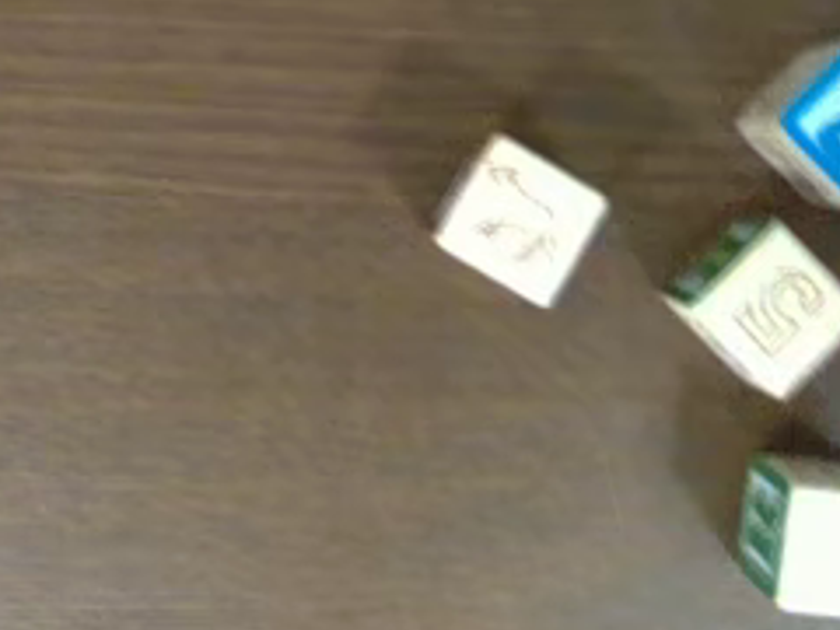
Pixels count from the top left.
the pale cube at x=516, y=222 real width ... 3.4 cm.
